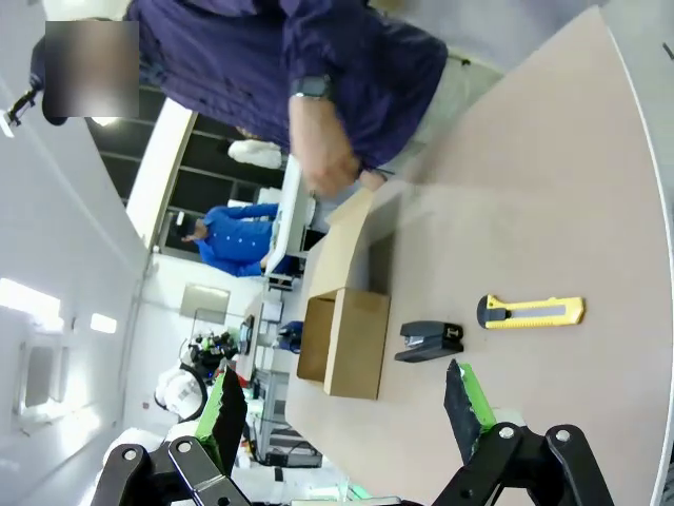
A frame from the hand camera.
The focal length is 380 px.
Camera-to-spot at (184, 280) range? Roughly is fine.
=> 230 in
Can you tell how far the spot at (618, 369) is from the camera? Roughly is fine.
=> 9 in
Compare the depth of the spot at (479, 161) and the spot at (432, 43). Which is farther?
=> the spot at (432, 43)
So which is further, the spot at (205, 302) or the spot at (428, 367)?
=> the spot at (205, 302)
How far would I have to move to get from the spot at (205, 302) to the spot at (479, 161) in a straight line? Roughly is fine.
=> 232 in
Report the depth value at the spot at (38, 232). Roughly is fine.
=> 86 in
